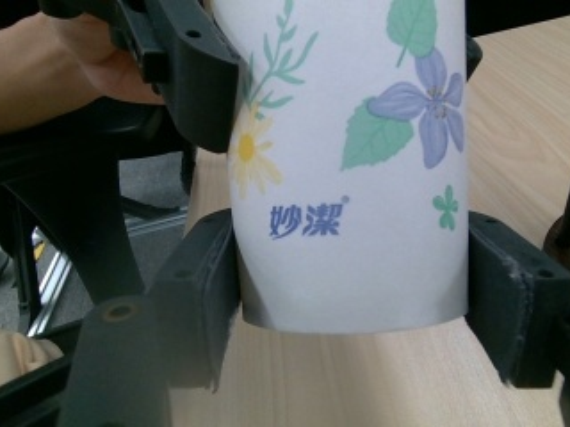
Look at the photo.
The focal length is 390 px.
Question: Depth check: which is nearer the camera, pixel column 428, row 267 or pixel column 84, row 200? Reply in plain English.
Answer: Pixel column 428, row 267.

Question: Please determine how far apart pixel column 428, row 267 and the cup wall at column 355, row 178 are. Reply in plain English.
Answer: 1.9 cm or so.

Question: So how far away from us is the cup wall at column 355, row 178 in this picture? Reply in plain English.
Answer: I'd say 6.2 cm.

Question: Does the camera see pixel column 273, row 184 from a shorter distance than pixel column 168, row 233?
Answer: yes

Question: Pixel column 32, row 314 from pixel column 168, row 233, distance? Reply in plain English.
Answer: Straight line: 46.7 cm.

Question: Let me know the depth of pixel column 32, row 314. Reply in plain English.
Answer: Roughly 124.1 cm.

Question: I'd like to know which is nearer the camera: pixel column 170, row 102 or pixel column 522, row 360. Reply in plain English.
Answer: It's pixel column 522, row 360.

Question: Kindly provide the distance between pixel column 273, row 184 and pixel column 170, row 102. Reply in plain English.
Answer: About 4.0 cm, straight-line.

